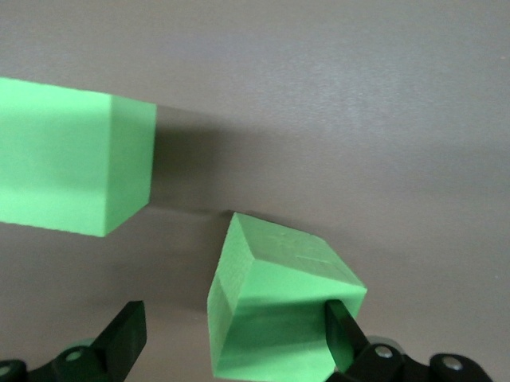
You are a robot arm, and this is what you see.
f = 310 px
* **horizontal and vertical end effector correction for the green block near (x=76, y=147) (millimeters; count right and up as positive):** -62, +82
